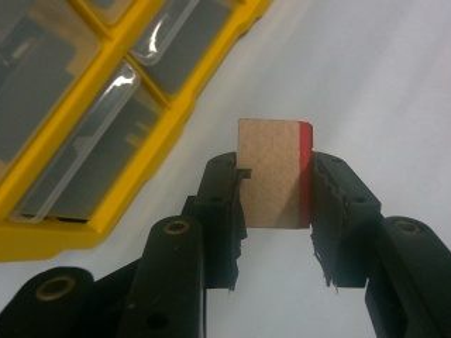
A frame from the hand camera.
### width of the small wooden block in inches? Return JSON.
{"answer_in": 0.7}

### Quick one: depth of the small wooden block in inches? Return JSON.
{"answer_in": 3.5}

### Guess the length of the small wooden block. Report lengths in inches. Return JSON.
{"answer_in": 1.2}

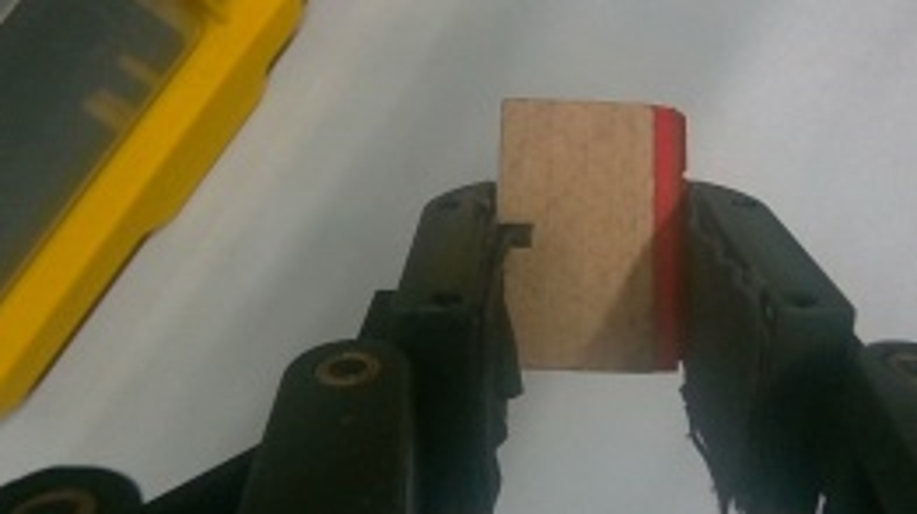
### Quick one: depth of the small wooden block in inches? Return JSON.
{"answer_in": 3.5}

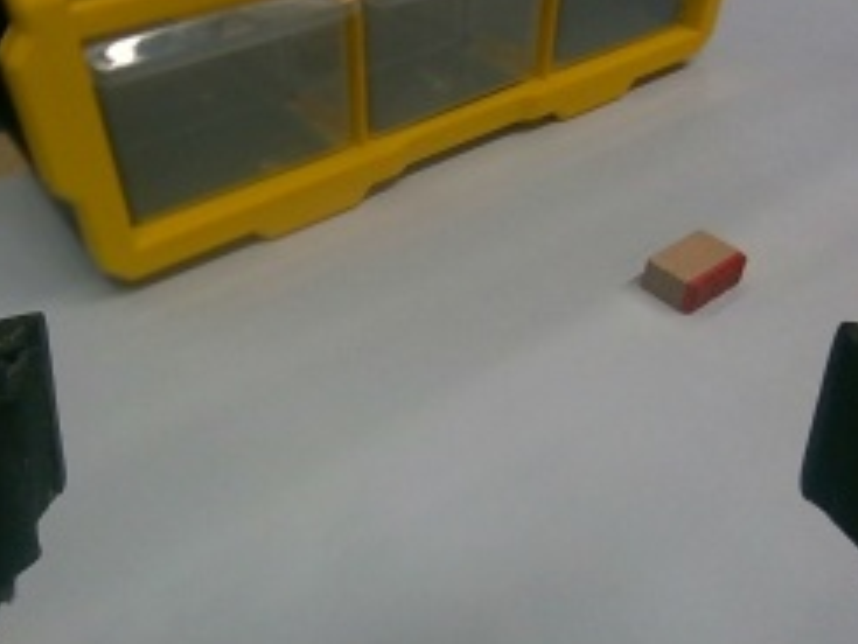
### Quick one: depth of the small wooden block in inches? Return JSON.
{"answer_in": 12.0}

